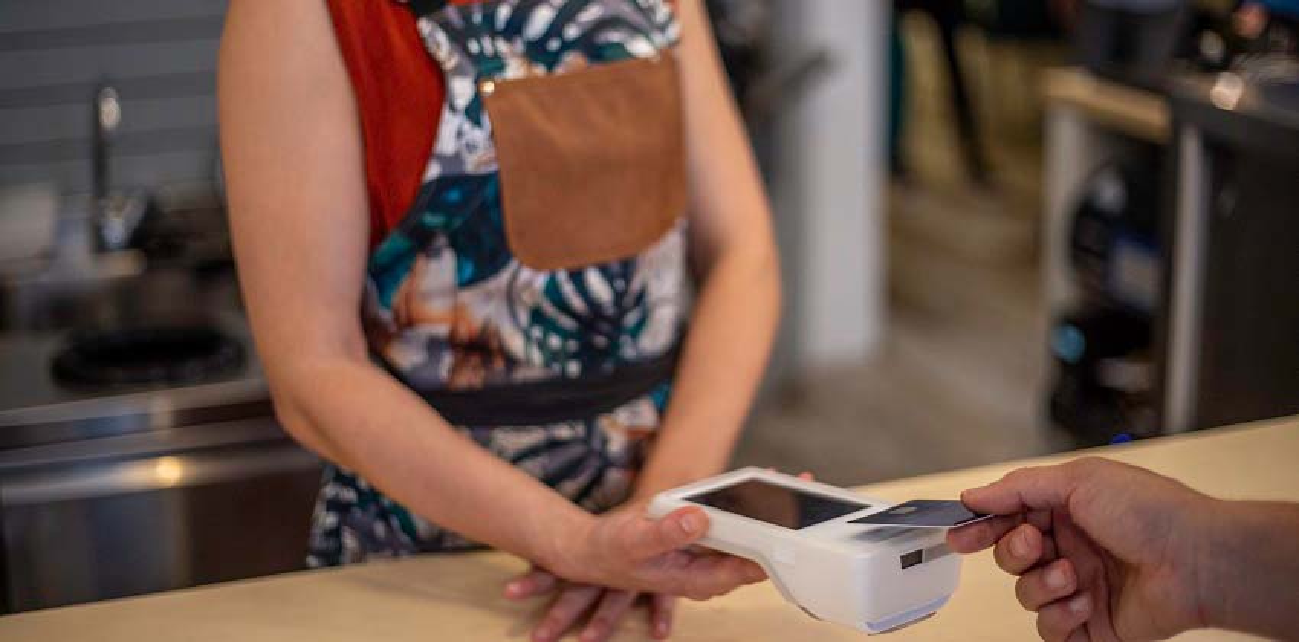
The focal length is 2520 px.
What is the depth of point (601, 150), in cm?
164.3
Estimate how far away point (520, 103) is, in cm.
160.1
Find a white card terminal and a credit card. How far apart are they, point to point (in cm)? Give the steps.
White card terminal: pixel (824, 547), depth ≈ 133.2 cm
Credit card: pixel (923, 515), depth ≈ 133.5 cm
Offset across the image ≈ 5.6 cm
Depth offset = 133.5 - 133.2 = 0.3 cm
Distance = √(offset across the image² + depth offset²) = √(5.6² + 0.3²) = 5.6 cm
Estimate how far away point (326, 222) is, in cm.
153.4
